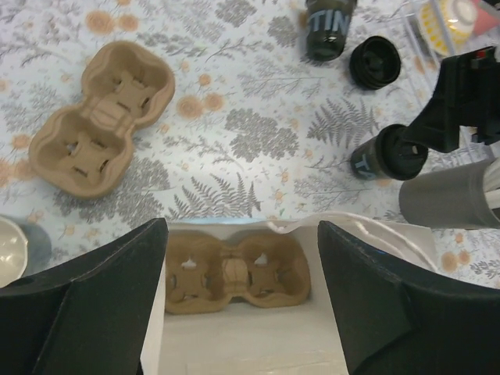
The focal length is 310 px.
the loose black lid @ column 375, row 62 grip opening (cm) ... 9
the uncovered cup @ column 327, row 26 distance from the loose black lid @ column 375, row 62 (cm) ... 13
